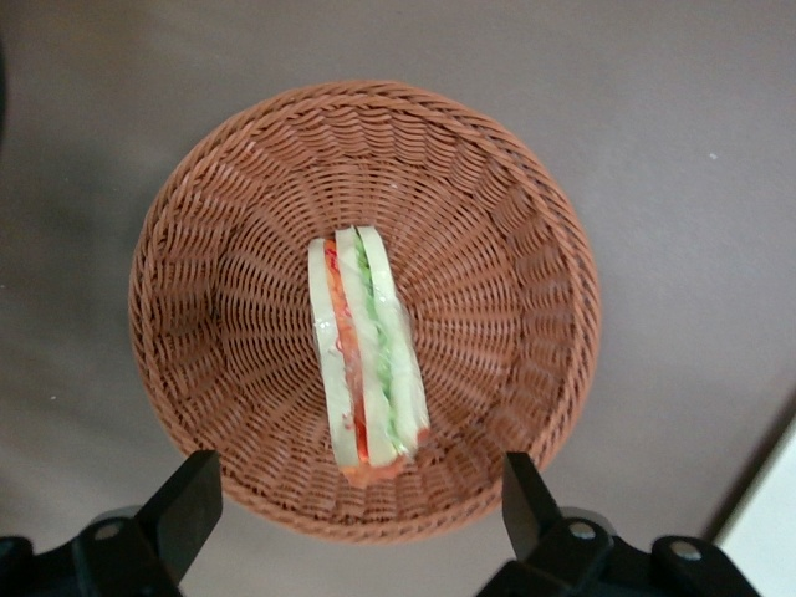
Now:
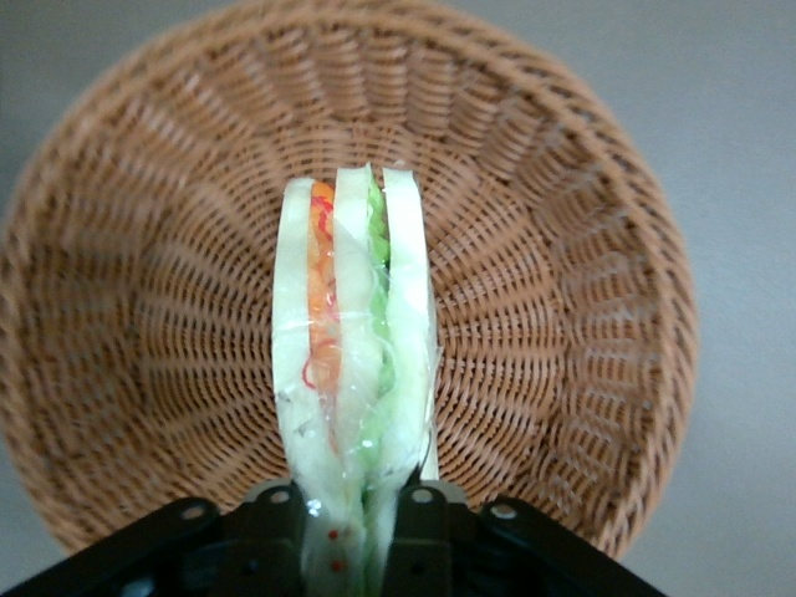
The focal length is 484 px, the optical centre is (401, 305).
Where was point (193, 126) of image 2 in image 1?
[250, 172]
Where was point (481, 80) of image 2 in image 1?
[442, 132]
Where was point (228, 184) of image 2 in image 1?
[275, 208]
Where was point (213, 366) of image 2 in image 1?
[272, 335]
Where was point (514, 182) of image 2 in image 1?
[475, 195]
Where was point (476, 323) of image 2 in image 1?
[453, 297]
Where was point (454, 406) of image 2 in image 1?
[441, 356]
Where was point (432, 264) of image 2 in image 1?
[420, 256]
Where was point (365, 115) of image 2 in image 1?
[367, 153]
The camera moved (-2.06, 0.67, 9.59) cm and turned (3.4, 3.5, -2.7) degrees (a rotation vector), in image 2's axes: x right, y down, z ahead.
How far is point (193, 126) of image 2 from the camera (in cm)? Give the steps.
Match in image 1: (250, 172)
Lens distortion: small
Corrected for the turn = (250, 172) rotated by (-3.4, -3.5, 2.7) degrees = (225, 192)
Disparity in y = 192 - 126 = 66 px
Pixels from centre = 192 - 305 = -113 px
Depth = (focal length * move down - pixels from centre * move ahead) / disparity = (484 * 0.67 - (-113) * 9.59) / 66 = (324.28 - (-1083.67)) / 66 = 1407.95 / 66 = 21.3 cm
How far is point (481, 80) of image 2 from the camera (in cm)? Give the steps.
Match in image 1: (442, 132)
Lens distortion: small
Corrected for the turn = (442, 132) rotated by (-3.4, -3.5, 2.7) degrees = (419, 166)
Disparity in y = 166 - 80 = 86 px
Pixels from centre = 166 - 305 = -139 px
Depth = (focal length * move down - pixels from centre * move ahead) / disparity = (484 * 0.67 - (-139) * 9.59) / 86 = (324.28 - (-1333.01)) / 86 = 1657.29 / 86 = 19.3 cm
